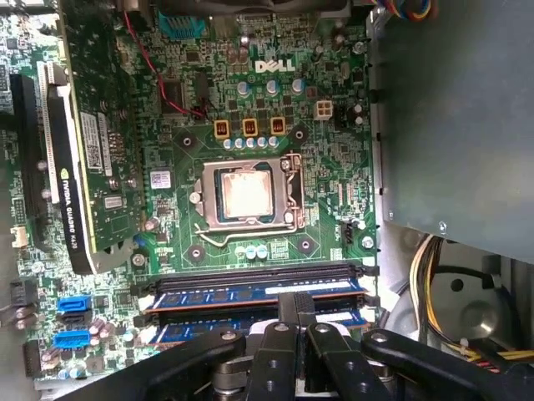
Side to side, the width of the CPU socket located at (254, 194) is about 5.1 cm.
The motherboard located at (209, 158) has a depth from the camera of 22.1 cm.
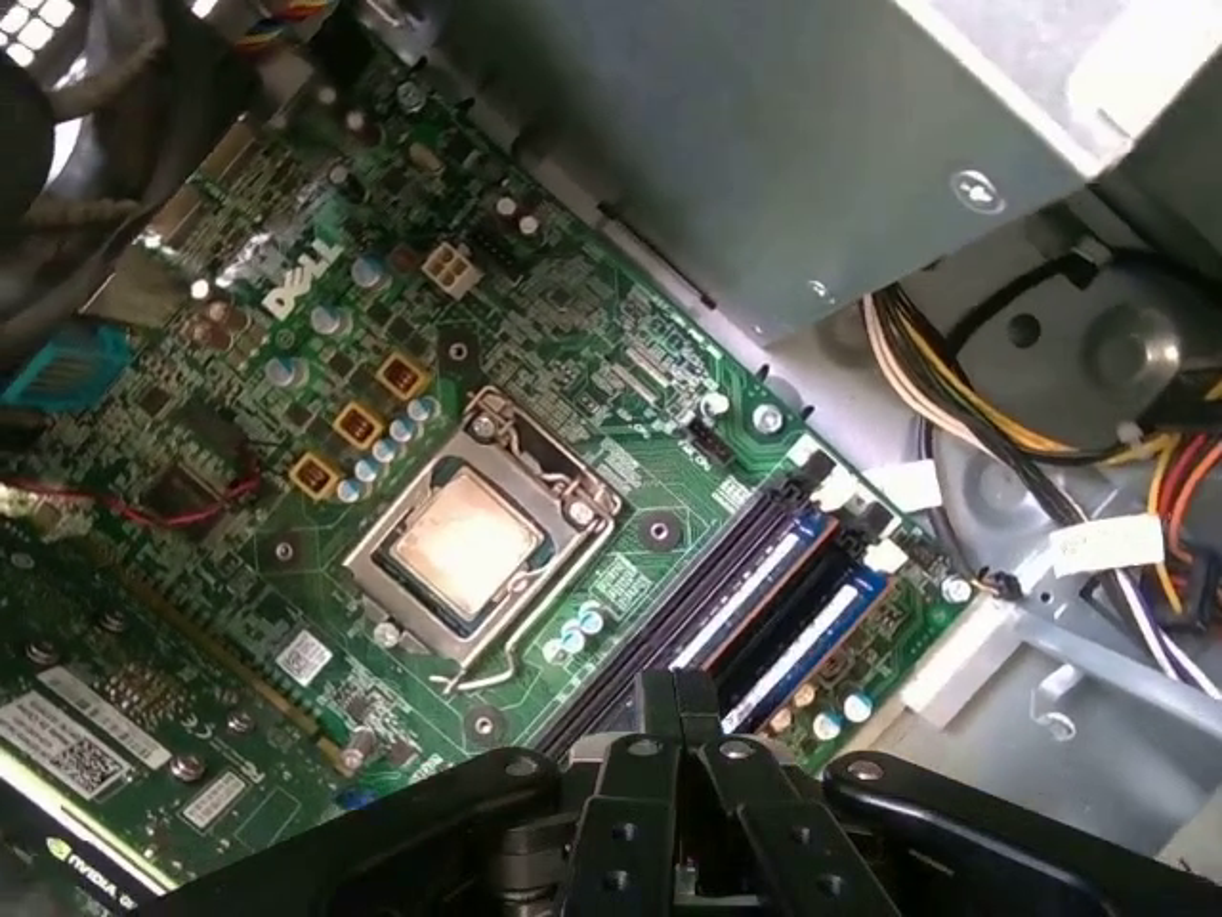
The motherboard has a depth from the camera of 20.8 cm.
